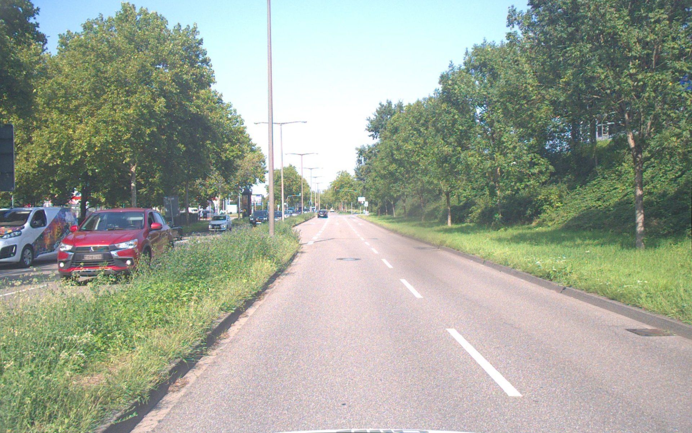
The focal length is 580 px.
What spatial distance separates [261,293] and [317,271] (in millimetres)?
4797

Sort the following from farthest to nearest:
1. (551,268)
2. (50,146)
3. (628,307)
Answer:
(50,146) > (551,268) > (628,307)

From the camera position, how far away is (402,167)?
58.9m

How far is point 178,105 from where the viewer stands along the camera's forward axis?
40169mm

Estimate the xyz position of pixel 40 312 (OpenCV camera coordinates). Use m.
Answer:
(-2.55, 0.78, 4.78)

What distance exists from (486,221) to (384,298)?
33.1m

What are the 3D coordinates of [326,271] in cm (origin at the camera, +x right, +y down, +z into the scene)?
(-66, 147, 1534)

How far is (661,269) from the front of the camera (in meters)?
11.4

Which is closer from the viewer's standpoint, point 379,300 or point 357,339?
point 357,339

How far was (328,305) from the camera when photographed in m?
9.75

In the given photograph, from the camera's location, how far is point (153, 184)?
55.7 m

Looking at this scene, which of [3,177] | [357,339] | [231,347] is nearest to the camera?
[231,347]

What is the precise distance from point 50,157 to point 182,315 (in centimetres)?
3384

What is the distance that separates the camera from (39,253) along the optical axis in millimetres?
18983

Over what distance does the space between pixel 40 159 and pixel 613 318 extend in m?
35.6

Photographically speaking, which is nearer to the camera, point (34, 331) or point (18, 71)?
point (34, 331)

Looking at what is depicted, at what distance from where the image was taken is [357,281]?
519 inches

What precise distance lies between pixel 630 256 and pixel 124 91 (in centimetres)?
3163

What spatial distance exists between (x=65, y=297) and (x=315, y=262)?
12706mm

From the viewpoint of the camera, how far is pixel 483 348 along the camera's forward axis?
6654 mm

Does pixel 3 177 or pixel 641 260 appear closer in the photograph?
pixel 641 260

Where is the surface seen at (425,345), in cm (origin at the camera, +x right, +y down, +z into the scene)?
(88, 151, 695)

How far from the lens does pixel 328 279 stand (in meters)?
13.7
